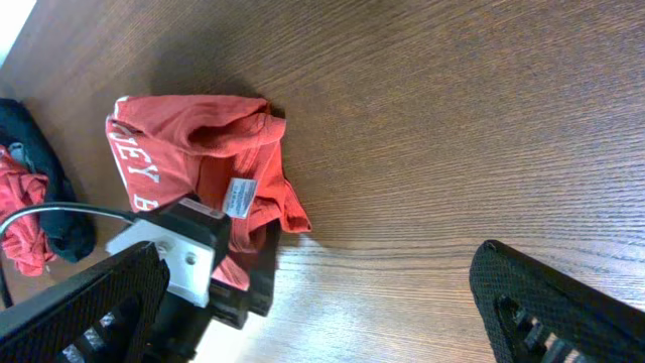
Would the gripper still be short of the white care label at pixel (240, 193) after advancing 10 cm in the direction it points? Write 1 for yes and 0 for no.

1

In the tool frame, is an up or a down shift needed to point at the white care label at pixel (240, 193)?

Go down.

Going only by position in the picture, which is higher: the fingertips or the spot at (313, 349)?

In the picture, the fingertips appear higher than the spot at (313, 349).

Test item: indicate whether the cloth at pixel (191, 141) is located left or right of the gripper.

Left.

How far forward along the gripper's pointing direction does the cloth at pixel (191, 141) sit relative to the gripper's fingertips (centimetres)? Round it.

The cloth at pixel (191, 141) is 19 cm ahead.

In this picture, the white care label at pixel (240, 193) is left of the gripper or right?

Easy: left.

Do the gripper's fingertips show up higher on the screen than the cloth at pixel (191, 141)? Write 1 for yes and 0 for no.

0.

